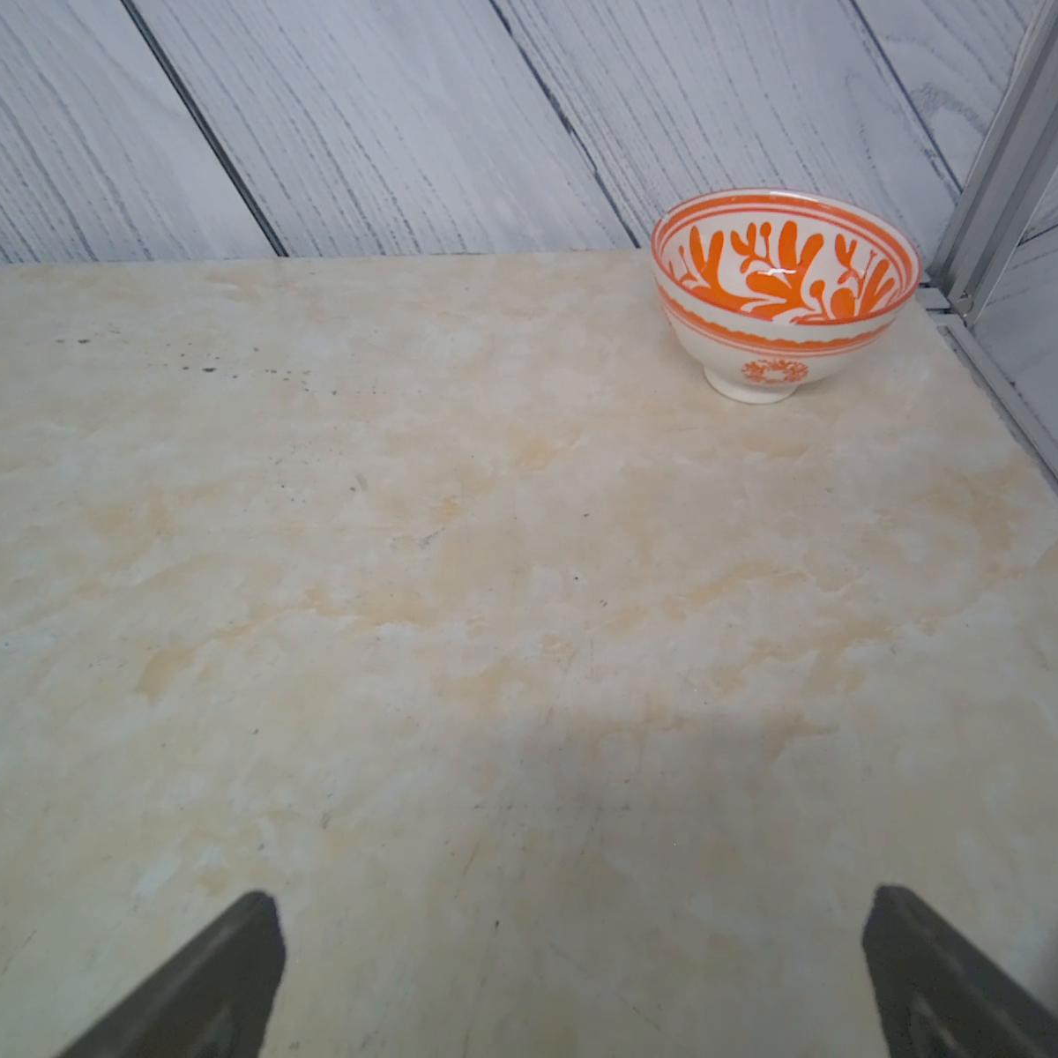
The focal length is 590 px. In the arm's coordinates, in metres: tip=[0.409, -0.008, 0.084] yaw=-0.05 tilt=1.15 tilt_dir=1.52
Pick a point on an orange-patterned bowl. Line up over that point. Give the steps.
Orange-patterned bowl: pixel (790, 273)
Spot straight below the gripper: (578, 960)
Offset right in the picture ≈ 0.107 m
Offset up in the picture ≈ 0.273 m
Picture right, in the arm's axes = (cos(yaw), sin(yaw)) = (cos(-0.05), sin(-0.05)) = (0.999, -0.050)
Picture up, in the arm's axes = (-sin(yaw), cos(yaw)) = (0.050, 0.999)
Move = offset right × picture right + offset up × picture up = 0.107 × (0.999, -0.050) + 0.273 × (0.050, 0.999) = (0.121, 0.267) m
Goal = tip + move = (0.409, -0.008) + (0.121, 0.267) = (0.530, 0.259) m
Length of the move = √(0.121² + 0.267²) = 0.293 m
Lined up already (within 0.02 m)? 0.293 ≥ 0.02, so no
